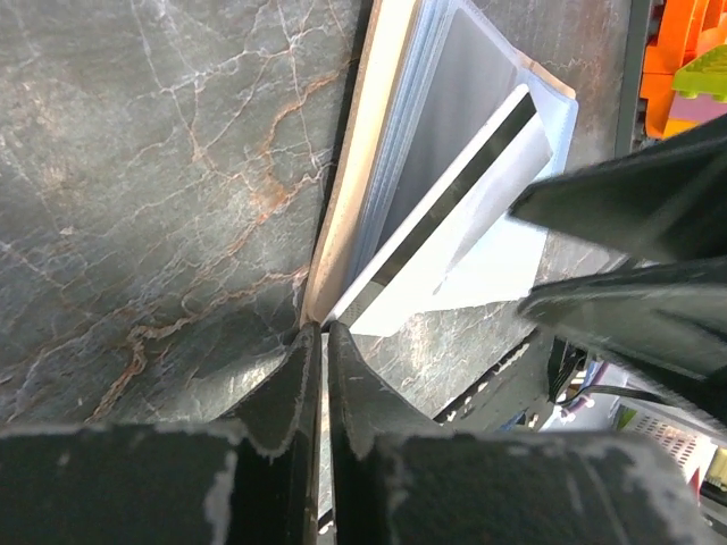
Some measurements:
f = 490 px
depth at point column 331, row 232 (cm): 14
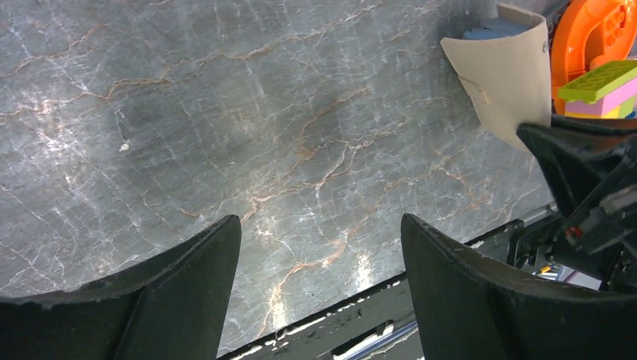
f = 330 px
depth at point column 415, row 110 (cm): 26
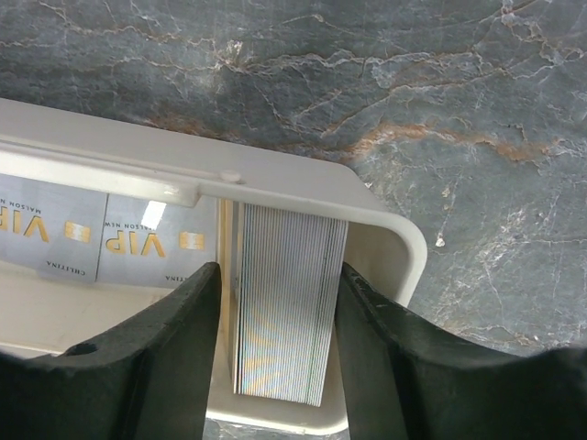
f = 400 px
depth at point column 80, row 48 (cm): 15
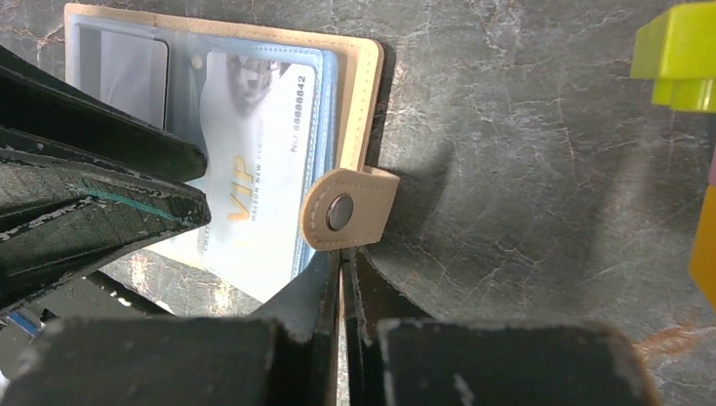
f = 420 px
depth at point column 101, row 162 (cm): 12
